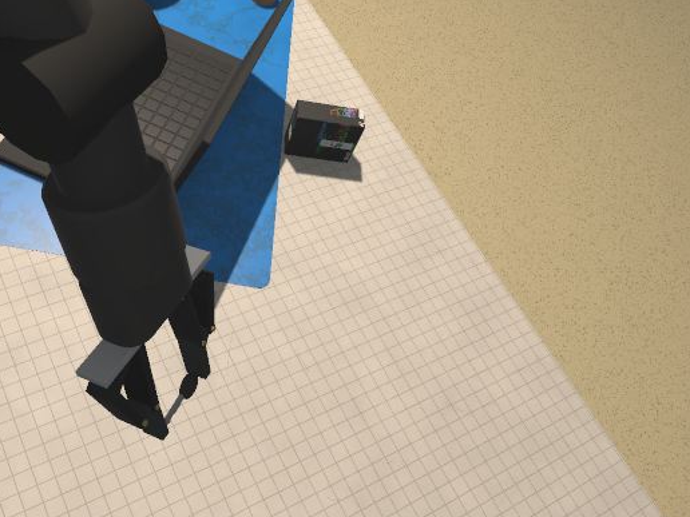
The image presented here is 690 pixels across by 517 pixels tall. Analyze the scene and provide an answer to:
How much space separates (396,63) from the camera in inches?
88.48

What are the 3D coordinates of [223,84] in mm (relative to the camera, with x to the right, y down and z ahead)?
(-165, -237, 957)

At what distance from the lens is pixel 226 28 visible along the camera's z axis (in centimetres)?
102.8

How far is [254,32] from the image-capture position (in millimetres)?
1041

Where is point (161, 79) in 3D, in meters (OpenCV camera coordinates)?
(-0.245, -0.239, 0.930)

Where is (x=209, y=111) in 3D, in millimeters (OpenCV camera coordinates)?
(-179, -194, 927)

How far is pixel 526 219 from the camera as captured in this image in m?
2.078

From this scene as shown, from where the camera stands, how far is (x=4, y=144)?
2.660 feet

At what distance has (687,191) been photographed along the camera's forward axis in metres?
2.337

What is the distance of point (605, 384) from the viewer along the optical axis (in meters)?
1.877

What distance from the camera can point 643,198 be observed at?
2263 millimetres

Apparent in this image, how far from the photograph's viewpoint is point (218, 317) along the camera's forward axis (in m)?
0.801
